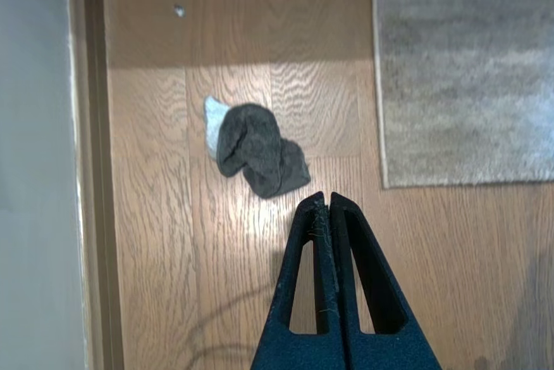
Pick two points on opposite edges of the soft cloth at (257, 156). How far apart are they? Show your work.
Physical size ≈ 13.6 cm
Opposite edges: (225, 116), (286, 192)
Size in pixels = sqrt((286 - 225)^2 + (192 - 116)^2) = 97 px
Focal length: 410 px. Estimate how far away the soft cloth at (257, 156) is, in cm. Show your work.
Depth = focal length * physical size / size in pixels = 410 * 13.6 / 97 = 57.5 cm
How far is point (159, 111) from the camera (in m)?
0.609
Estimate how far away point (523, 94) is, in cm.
60.2
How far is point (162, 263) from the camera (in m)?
0.616
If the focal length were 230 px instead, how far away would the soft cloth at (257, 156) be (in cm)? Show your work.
Depth = focal length * physical size / size in pixels = 230 * 13.6 / 97 = 32.2 cm
